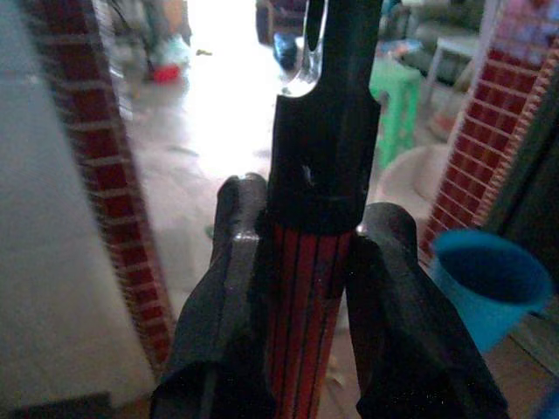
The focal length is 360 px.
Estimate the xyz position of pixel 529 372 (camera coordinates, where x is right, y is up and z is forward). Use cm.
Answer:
(60.7, -40.2, 87.4)

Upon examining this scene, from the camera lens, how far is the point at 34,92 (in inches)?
15.56

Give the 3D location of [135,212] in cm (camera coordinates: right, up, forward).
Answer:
(-21.2, -0.5, 51.4)

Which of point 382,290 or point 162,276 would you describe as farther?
point 162,276

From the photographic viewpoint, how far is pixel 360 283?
0.073 meters

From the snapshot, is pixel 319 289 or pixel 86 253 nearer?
pixel 319 289

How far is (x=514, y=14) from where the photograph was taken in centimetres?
77.1

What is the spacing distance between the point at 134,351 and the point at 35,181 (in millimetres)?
399

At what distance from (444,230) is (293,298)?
111.1cm

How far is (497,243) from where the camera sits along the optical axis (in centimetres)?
91.1

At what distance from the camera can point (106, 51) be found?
39.9 cm

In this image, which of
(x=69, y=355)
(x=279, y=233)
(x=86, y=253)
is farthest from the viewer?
(x=69, y=355)

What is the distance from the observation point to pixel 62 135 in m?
0.430

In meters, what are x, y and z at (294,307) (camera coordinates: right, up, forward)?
(0.003, -0.024, 0.086)

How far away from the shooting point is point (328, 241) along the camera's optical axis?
3.02 inches

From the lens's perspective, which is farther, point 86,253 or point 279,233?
point 86,253

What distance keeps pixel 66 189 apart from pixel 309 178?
0.493 meters

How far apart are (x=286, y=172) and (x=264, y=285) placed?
2.4cm

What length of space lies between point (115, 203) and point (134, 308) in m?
0.219

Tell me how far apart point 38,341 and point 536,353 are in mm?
1118

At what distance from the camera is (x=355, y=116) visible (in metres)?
0.065

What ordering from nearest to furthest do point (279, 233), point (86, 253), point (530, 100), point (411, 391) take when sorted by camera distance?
point (411, 391) → point (279, 233) → point (86, 253) → point (530, 100)

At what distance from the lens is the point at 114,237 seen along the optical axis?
0.522 metres
